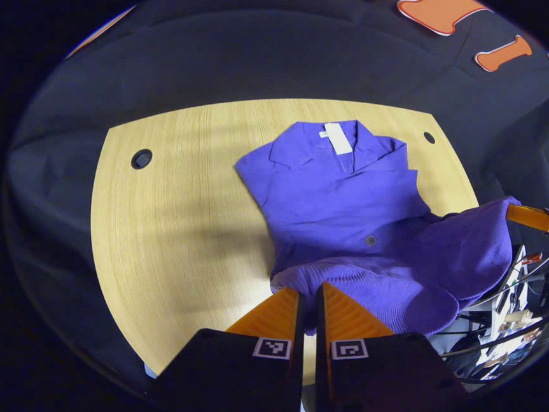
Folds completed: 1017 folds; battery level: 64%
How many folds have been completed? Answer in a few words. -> 1017 folds
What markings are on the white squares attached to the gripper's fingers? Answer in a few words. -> Black blocky tag patterns
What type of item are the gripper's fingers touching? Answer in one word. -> Clothing
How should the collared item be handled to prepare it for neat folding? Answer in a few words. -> Spread it flat, smoothing wrinkles
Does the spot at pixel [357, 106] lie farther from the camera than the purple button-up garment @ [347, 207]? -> Yes
